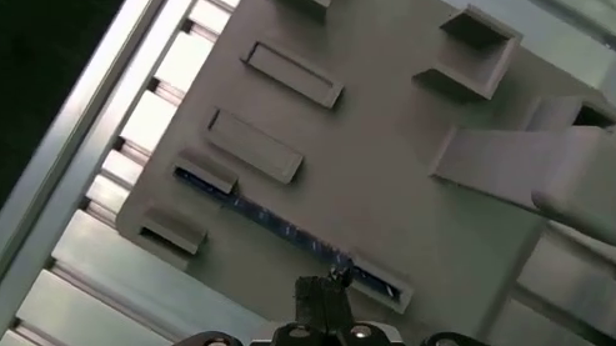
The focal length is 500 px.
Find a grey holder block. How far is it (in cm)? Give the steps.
Pixel: (575, 176)
Edges: (534, 211), (567, 129)
Size in pixels = √((567 − 534)² + (211 − 129)²) = 88 px
Real size ≈ 2.8 cm
Depth = focal length × real size / size in pixels = 500 × 2.8 / 88 = 15.9 cm
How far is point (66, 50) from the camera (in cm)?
109.5
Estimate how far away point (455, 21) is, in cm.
26.5
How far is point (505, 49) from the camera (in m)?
0.248
